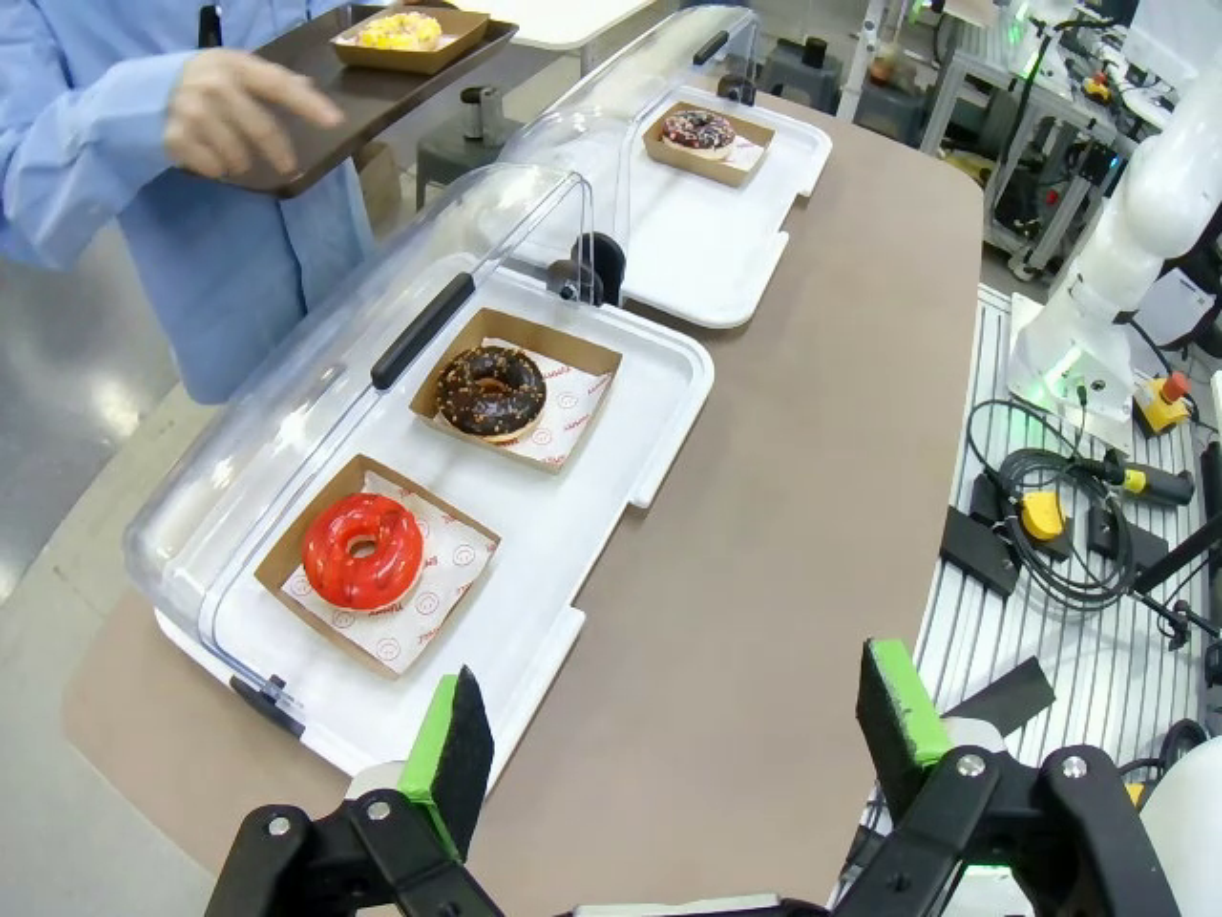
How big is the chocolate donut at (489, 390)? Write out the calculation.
Actual size ≈ 8.8 cm
Edge pixels: (440, 394), (545, 394)
Size in pixels = 545 - 440 = 105 px
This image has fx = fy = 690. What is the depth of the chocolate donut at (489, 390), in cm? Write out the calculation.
Distance from the camera = focal length * actual size / size in pixels = 690 * 8.8 / 105 = 57.8 cm
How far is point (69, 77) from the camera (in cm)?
34.4
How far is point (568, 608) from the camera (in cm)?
48.4
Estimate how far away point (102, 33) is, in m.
0.339
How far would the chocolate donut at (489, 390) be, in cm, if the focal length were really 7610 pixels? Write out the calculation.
Distance from the camera = focal length * actual size / size in pixels = 7610 * 8.8 / 105 = 637.8 cm
